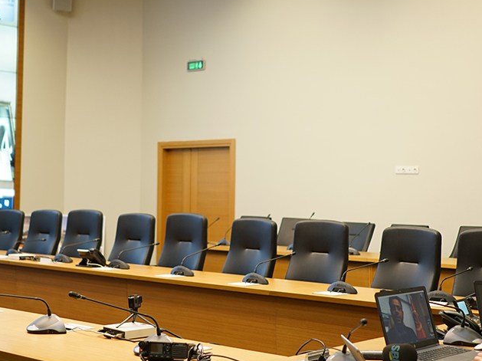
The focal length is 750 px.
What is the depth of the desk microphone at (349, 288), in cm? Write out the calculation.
Edge pixels: (328, 291), (388, 258)
Real size across the line of sight ≈ 38.6 cm
Apparent size = √((388 − 328)² + (291 − 258)²) = 68 px
Depth = focal length × real size ÷ apparent size = 750 × 38.6 ÷ 68 = 425.7 cm
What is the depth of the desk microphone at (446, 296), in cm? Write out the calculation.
Edge pixels: (435, 303), (474, 267)
Real size across the line of sight ≈ 26.7 cm
Apparent size = √((474 − 435)² + (303 − 267)²) = 53 px
Depth = focal length × real size ÷ apparent size = 750 × 26.7 ÷ 53 = 377.8 cm
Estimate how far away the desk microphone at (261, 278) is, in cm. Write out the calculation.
Edge pixels: (242, 282), (294, 252)
Real size across the line of sight ≈ 36.8 cm
Apparent size = √((294 − 242)² + (282 − 252)²) = 60 px
Depth = focal length × real size ÷ apparent size = 750 × 36.8 ÷ 60 = 460.0 cm
